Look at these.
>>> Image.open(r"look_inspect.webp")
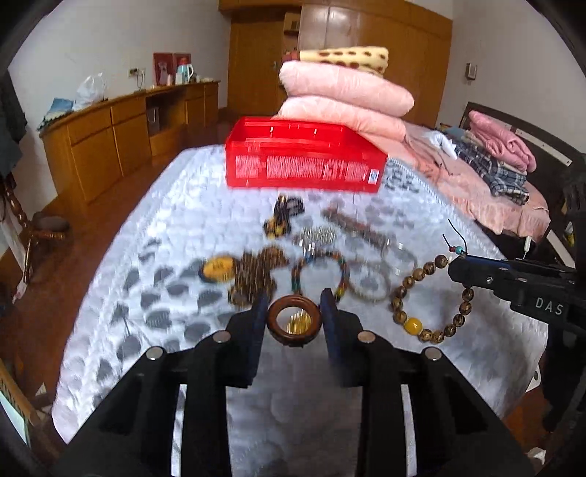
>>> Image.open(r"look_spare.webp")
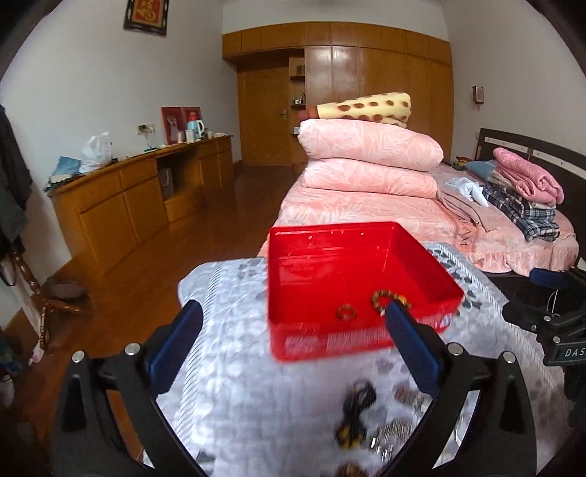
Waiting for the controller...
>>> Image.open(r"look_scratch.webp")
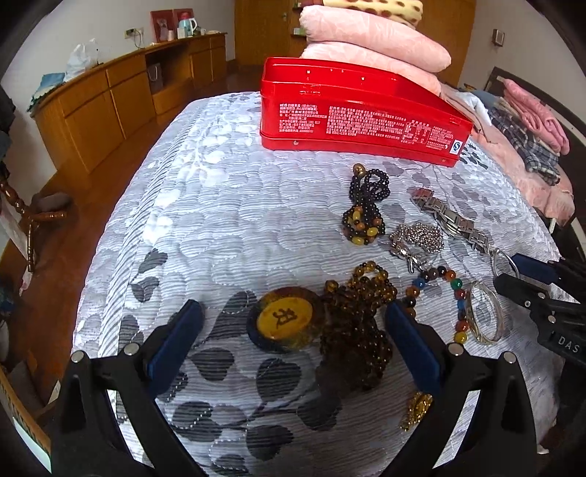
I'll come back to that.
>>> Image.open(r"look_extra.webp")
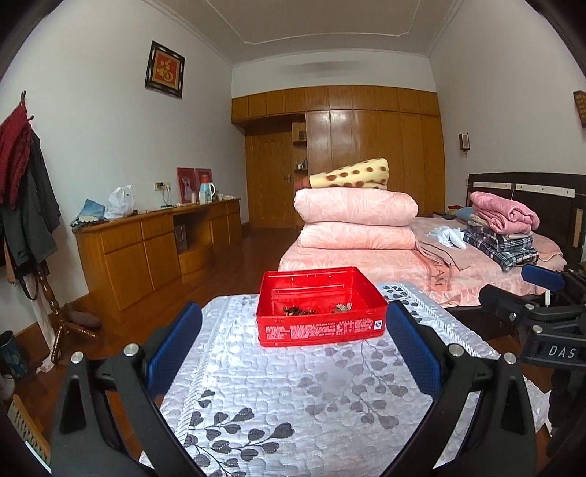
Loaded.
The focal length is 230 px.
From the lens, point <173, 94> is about 204.4 centimetres away.
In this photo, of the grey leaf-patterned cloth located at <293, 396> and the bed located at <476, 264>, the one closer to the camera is the grey leaf-patterned cloth.
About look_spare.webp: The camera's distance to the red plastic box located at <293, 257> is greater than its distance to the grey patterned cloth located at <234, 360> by 19.0 centimetres.
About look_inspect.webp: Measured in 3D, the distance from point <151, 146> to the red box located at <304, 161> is 183.8 centimetres.
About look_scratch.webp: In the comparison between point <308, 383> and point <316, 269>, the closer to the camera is point <308, 383>.
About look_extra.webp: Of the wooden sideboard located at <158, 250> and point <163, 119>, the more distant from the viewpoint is point <163, 119>.
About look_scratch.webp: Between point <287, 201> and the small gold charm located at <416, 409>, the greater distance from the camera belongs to point <287, 201>.
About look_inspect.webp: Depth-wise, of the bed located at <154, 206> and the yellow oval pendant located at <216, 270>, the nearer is the yellow oval pendant.
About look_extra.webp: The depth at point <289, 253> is 113.5 centimetres.
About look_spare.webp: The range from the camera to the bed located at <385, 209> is 81.7 centimetres.
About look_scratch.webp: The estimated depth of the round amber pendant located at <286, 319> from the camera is 10.5 centimetres.
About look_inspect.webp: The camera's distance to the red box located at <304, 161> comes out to 30.4 centimetres.
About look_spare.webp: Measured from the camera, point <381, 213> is 79.0 centimetres away.
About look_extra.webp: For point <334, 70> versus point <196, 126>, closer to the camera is point <196, 126>.
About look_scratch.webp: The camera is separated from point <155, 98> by 123.8 centimetres.
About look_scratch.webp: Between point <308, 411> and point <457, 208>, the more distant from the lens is point <457, 208>.
